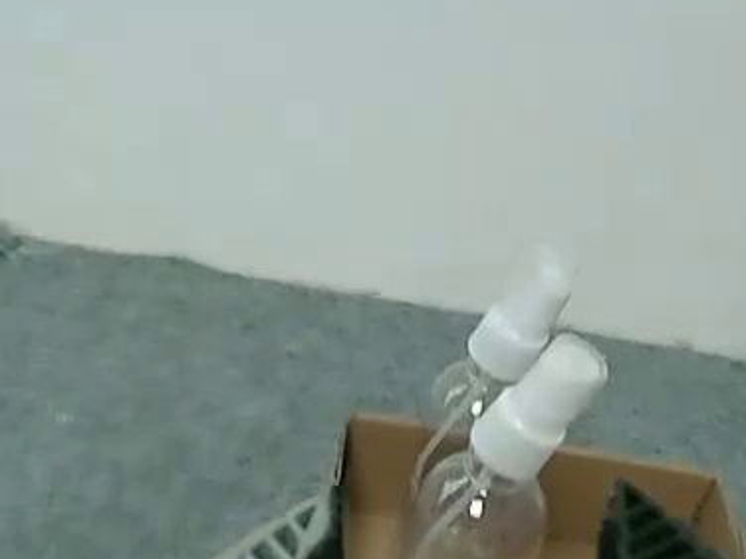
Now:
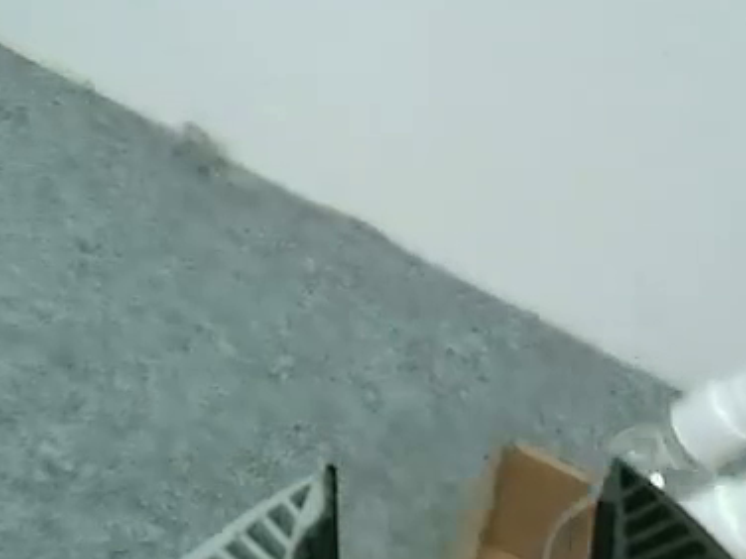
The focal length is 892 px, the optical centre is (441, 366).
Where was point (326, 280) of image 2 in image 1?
[148, 323]
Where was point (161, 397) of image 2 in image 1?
[3, 483]
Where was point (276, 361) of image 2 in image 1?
[116, 414]
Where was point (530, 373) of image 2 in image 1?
[373, 350]
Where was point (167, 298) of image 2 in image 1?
out of view
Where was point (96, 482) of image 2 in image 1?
out of view
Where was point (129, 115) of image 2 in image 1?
out of view
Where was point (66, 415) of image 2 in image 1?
out of view
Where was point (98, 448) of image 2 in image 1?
out of view
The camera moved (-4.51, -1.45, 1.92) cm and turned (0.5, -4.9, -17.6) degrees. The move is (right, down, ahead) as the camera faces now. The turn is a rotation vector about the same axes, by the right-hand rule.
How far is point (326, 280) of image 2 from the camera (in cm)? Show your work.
Match in image 1: (148, 323)
Lens distortion: small
Without the rotation = (148, 323) rotated by (-0.5, 4.9, 17.6) degrees = (254, 259)
Parallax in x = 254 - 326 = -72 px
Pixels from centre = 254 - 441 = -187 px
Depth = (focal length * move right - pixels from centre * move ahead) / parallax = (892 * (-4.51) - (-187) * 1.92) / (-72) = (-4022.92 - (-359.04)) / (-72) = -3663.88 / (-72) = 50.9 cm
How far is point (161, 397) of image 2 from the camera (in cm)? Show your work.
Match in image 1: (3, 483)
Lens distortion: small
Without the rotation = (3, 483) rotated by (-0.5, 4.9, 17.6) degrees = (78, 365)
Parallax in x = 78 - 161 = -83 px
Pixels from centre = 78 - 441 = -363 px
Depth = (focal length * move right - pixels from centre * move ahead) / parallax = (892 * (-4.51) - (-363) * 1.92) / (-83) = (-4022.92 - (-696.96)) / (-83) = -3325.96 / (-83) = 40.1 cm
